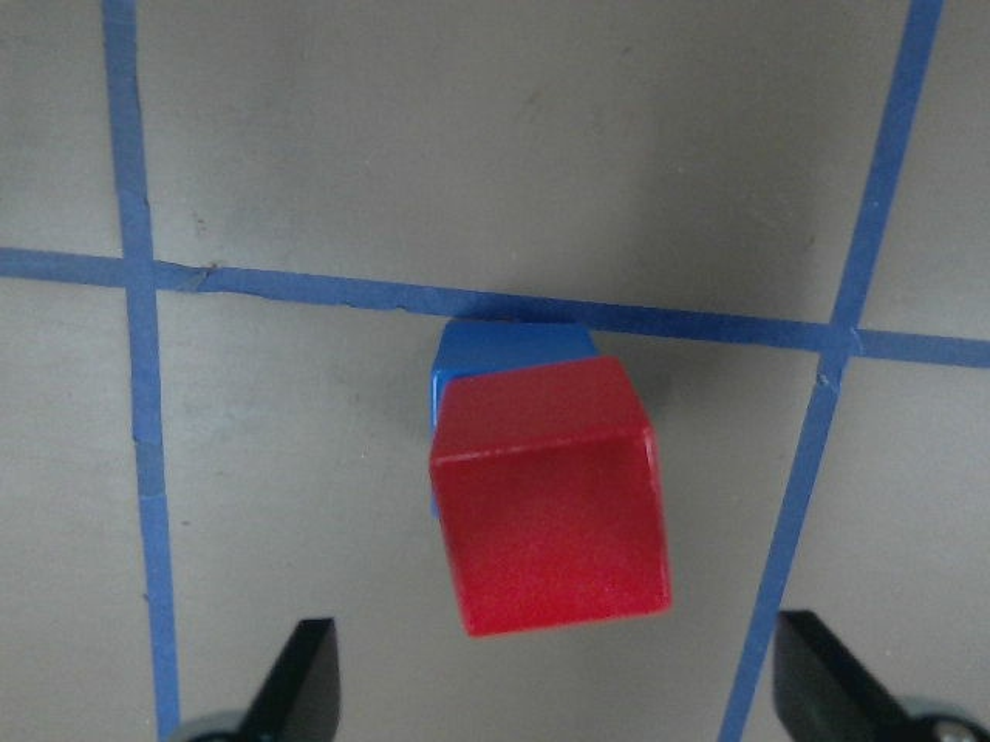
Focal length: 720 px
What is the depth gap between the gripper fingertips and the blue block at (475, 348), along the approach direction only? About 6.2 cm
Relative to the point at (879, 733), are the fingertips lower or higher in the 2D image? Higher
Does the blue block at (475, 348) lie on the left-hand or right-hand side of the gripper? Left
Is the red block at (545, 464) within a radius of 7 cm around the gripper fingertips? Yes
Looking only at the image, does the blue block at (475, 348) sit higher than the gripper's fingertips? Yes
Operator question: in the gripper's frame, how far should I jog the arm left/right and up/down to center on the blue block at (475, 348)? 1.9 cm to the left / 5.9 cm up
